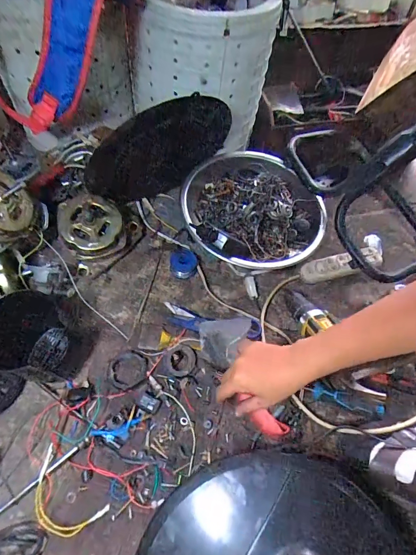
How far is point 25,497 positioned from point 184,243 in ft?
1.622

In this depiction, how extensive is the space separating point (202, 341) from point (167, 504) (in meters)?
0.244

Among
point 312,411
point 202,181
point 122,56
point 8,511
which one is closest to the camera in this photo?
point 8,511

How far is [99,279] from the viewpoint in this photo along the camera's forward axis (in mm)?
679

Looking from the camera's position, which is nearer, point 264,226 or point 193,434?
point 193,434

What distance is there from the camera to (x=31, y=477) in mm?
494

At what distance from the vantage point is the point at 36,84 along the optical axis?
0.554m

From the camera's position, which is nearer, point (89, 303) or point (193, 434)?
point (193, 434)

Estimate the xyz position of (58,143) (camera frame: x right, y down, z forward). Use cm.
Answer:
(-31.3, -27.9, 71.6)

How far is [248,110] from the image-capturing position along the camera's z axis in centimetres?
71.6

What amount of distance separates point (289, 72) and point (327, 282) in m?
0.514

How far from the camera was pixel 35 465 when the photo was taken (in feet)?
1.646

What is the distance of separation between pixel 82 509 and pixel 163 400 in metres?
0.176

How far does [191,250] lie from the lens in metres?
0.718

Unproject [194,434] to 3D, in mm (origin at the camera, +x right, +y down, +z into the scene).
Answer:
(-20, 241, 527)

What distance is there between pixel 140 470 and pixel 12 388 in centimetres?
24.5

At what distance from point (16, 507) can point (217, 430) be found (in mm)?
295

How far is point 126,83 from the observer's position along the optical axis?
0.676 meters

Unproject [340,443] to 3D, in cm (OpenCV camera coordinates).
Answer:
(21.0, 26.4, 54.5)

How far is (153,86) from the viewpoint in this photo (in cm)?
65.9

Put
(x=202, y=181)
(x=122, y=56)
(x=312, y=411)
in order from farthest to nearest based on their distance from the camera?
(x=202, y=181) > (x=122, y=56) > (x=312, y=411)

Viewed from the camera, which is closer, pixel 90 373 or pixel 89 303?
pixel 90 373

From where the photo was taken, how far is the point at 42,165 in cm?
68.4
